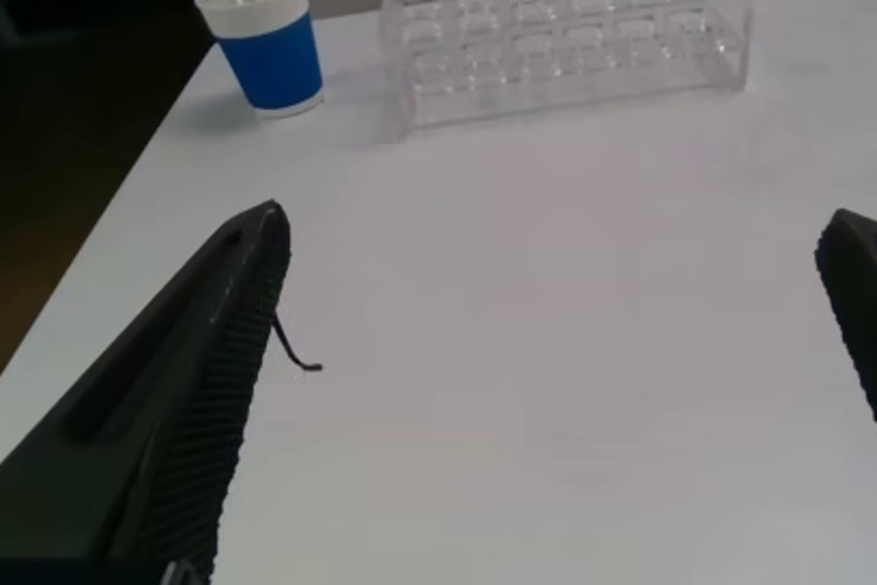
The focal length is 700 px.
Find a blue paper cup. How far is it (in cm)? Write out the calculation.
Position in the image: (265, 33)
Endpoints: (224, 51), (313, 36)
Apparent span = sqrt((313 - 224)^2 + (51 - 36)^2) = 90 px
Physical span ≈ 6.3 cm
Depth = focal length * physical span / apparent span = 700 * 6.3 / 90 = 49.0 cm
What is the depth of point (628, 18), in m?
0.449
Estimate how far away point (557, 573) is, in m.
0.245
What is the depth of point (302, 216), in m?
0.426
